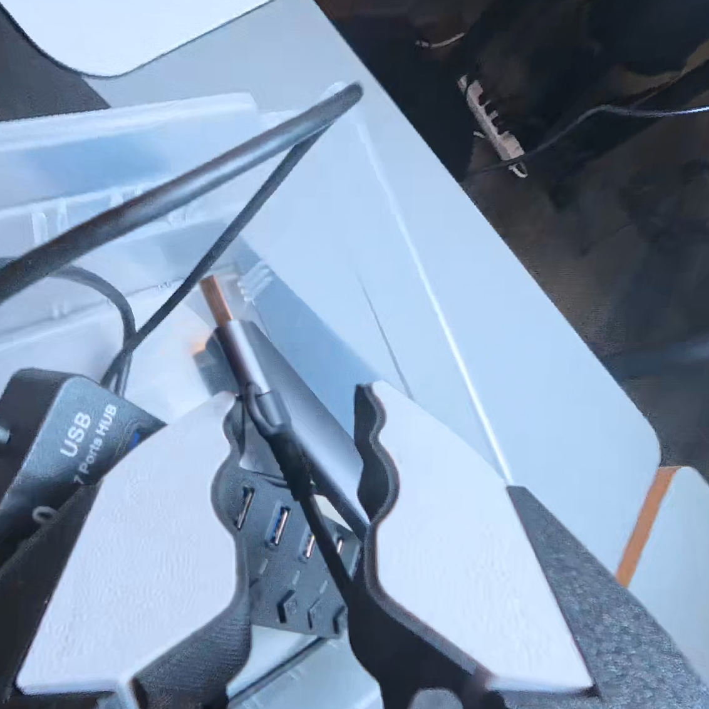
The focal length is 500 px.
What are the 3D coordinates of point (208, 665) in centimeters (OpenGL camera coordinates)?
(-2.0, -4.4, -6.3)

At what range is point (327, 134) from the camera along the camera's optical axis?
30.6 centimetres

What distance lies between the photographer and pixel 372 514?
10.2cm

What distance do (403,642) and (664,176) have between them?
7.451 ft

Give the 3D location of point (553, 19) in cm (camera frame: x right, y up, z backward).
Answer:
(59.7, 100.9, -181.8)

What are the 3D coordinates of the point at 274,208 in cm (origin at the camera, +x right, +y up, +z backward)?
(-4.4, 7.2, -27.4)

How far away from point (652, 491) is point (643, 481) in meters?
0.016

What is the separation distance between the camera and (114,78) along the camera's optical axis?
0.247 m

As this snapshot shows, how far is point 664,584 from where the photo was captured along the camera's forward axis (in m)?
0.356

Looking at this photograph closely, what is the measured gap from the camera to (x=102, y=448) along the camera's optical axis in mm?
106

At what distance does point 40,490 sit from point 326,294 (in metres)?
0.196

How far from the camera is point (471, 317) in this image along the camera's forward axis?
32.9 cm

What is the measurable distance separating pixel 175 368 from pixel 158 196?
0.474ft

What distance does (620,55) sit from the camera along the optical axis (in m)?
1.671

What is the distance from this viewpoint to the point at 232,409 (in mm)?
113

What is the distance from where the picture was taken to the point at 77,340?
207 millimetres
